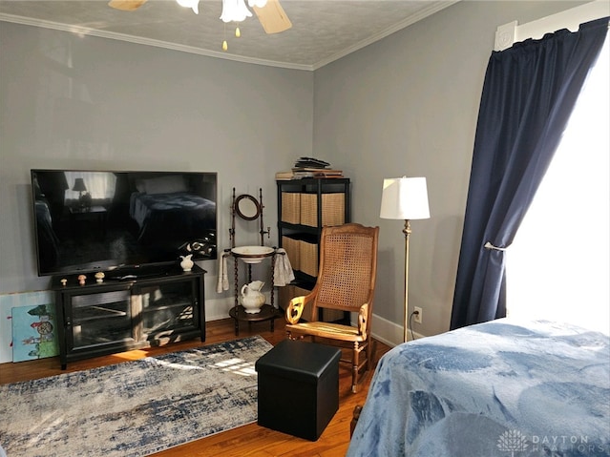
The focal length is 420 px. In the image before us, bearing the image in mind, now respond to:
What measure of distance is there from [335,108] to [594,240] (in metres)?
2.64

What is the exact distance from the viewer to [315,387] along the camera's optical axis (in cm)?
216

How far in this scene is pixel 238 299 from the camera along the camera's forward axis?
164 inches

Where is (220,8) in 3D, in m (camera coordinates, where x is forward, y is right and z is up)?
(2.92, -0.59, 1.54)

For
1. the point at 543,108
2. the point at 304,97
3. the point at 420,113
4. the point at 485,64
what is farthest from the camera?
the point at 304,97

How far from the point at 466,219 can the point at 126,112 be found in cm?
291

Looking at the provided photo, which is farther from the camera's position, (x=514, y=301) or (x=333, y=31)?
(x=333, y=31)

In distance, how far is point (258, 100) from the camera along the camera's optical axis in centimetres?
421

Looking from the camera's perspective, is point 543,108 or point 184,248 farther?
point 184,248

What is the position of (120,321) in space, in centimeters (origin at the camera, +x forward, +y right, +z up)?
(332, -147, -75)

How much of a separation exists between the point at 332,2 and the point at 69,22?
2053 millimetres

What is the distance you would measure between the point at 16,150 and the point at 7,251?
0.79m

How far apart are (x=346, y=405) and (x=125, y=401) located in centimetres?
138

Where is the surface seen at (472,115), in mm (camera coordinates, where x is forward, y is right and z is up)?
(2722, 1090, 735)

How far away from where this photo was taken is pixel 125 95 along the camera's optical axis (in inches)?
142

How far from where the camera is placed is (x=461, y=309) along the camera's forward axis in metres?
2.67

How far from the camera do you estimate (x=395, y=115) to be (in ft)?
11.0

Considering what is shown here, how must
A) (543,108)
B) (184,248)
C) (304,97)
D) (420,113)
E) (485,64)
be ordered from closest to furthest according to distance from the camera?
(543,108) < (485,64) < (420,113) < (184,248) < (304,97)

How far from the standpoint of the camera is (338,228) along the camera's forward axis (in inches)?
133

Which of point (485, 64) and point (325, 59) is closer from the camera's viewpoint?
point (485, 64)

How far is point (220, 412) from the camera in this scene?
2.49 metres

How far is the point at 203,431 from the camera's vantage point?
7.57 ft

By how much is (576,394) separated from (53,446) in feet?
7.86
